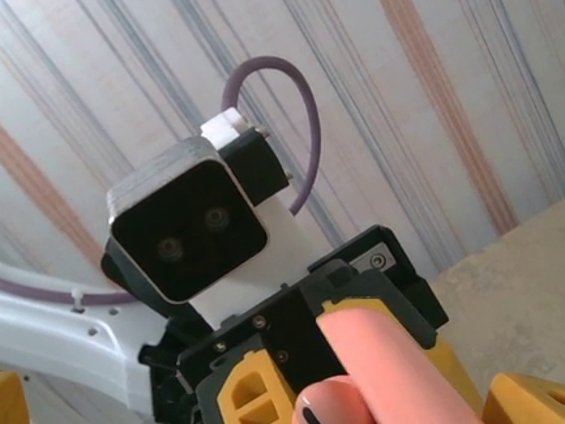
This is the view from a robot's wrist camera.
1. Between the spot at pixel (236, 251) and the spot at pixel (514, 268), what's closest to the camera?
spot at pixel (236, 251)
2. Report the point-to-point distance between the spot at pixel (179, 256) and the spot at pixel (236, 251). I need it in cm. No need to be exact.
2
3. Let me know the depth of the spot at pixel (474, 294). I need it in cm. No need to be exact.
66
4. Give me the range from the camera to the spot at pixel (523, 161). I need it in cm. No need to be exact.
77
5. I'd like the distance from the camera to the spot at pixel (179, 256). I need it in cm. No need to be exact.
16
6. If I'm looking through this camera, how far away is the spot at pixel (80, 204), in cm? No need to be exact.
69
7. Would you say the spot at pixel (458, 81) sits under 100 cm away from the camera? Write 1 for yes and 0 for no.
1
